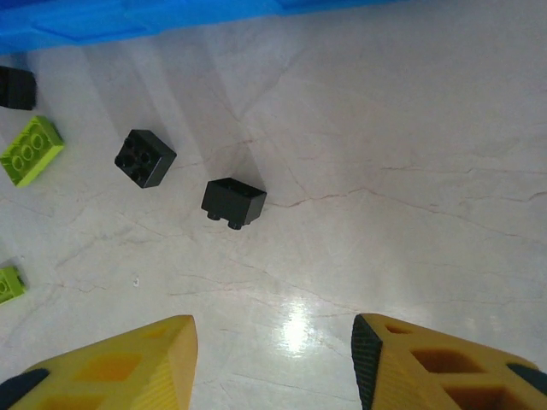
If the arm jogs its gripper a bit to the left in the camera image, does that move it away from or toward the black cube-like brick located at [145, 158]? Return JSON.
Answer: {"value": "toward"}
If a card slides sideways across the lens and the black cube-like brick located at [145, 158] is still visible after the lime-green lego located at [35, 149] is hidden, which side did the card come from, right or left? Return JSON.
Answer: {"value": "left"}
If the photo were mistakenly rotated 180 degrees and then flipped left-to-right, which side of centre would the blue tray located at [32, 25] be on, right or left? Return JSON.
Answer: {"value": "left"}
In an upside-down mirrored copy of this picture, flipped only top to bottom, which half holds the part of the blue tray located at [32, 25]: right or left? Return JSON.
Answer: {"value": "left"}
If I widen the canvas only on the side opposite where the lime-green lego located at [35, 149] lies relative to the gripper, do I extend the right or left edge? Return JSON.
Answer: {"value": "right"}
